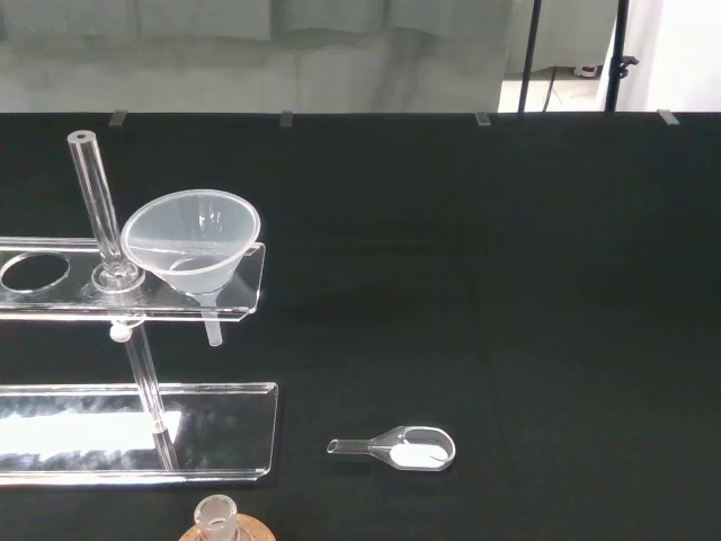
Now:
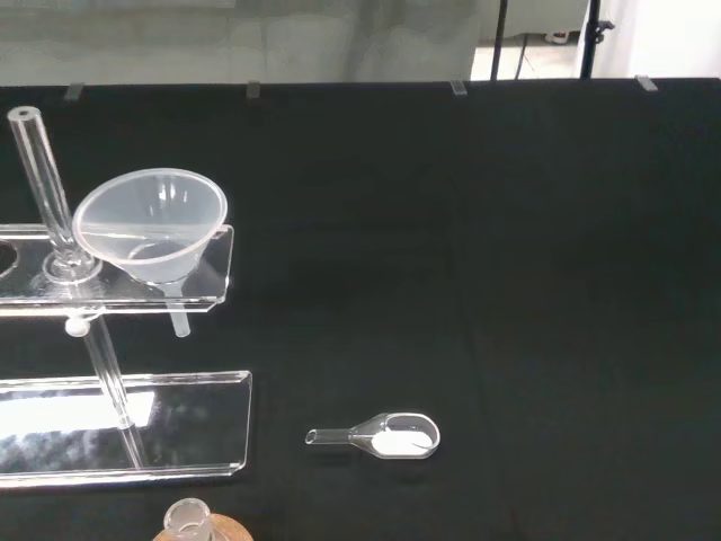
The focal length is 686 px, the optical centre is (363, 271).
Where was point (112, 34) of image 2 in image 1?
[154, 64]
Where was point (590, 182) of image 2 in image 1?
[610, 211]
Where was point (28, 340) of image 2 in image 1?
[71, 349]
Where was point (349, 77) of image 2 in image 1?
[378, 107]
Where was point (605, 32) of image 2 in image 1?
[629, 67]
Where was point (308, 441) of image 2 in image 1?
[329, 450]
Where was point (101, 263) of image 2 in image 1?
[145, 274]
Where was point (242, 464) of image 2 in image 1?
[267, 470]
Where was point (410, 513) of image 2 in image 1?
[425, 521]
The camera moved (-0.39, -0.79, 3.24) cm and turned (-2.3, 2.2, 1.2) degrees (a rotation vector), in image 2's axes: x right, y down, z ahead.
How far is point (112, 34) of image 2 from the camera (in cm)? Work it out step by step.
Same point in image 1: (154, 64)
Lens distortion: small
Corrected for the turn = (154, 64) rotated by (2.3, -2.2, -1.2) degrees = (117, 36)
Parallax in x = 117 - 112 = 5 px, too small to triangulate
Estimated depth ≈ 123.5 cm
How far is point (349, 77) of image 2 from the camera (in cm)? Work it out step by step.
Same point in image 1: (378, 107)
Lens distortion: small
Corrected for the turn = (378, 107) rotated by (2.3, -2.2, -1.2) degrees = (348, 78)
Parallax in x = 348 - 349 = -1 px, too small to triangulate
Estimated depth ≈ 133.0 cm
